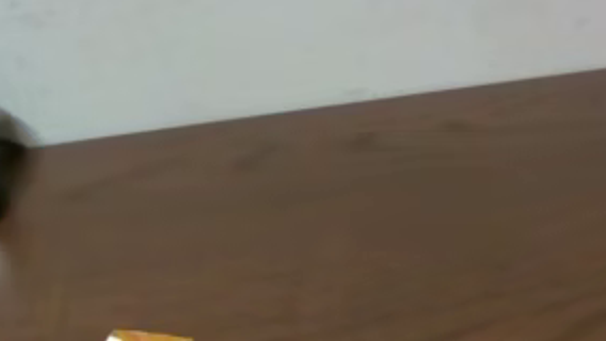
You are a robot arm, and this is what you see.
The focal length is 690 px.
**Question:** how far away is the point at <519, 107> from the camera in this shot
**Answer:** 586 millimeters

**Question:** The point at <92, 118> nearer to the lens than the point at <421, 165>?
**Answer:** no

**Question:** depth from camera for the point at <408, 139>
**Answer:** 553 millimeters

